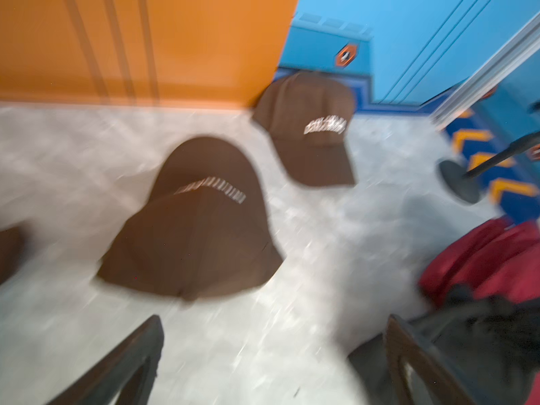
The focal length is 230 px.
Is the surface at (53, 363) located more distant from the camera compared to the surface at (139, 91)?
no

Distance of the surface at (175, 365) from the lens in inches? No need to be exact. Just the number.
9

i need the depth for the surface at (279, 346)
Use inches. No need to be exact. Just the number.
11

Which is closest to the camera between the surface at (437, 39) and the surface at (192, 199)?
surface at (192, 199)

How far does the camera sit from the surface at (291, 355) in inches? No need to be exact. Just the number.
11

